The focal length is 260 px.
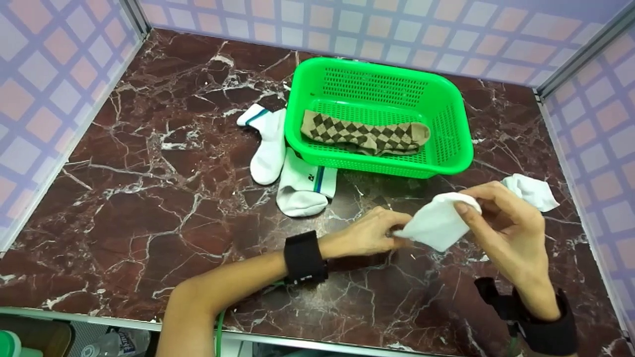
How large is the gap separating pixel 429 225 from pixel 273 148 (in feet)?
1.125

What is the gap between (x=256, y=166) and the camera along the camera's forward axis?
21.46 inches

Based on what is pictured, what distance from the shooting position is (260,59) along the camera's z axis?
28.06 inches

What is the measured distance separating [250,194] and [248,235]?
0.086 meters

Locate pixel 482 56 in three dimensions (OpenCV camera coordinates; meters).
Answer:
(0.459, -0.360, 0.737)

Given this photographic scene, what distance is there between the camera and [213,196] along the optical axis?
52.2 cm

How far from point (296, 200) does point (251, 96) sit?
0.310 meters

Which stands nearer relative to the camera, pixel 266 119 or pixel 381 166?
pixel 381 166

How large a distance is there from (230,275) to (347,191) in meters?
0.287

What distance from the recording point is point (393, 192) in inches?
22.37

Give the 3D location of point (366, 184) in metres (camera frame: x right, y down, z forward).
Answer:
(0.102, 0.002, 0.569)

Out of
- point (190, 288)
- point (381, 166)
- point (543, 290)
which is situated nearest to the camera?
point (543, 290)

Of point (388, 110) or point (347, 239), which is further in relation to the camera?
point (388, 110)

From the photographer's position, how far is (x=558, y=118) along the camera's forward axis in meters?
0.762

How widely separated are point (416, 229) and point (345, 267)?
171 millimetres

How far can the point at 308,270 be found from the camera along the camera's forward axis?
1.232 feet

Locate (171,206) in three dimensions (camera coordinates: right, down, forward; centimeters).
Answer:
(-28.6, 4.5, 50.0)

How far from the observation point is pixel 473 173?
61.4 centimetres

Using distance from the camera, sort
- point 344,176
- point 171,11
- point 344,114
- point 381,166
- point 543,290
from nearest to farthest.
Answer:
point 543,290 < point 381,166 < point 344,176 < point 344,114 < point 171,11

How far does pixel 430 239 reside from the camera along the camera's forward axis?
39.4cm

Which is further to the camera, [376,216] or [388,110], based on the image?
[388,110]

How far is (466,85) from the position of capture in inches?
29.52

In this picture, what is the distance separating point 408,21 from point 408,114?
9.62 inches
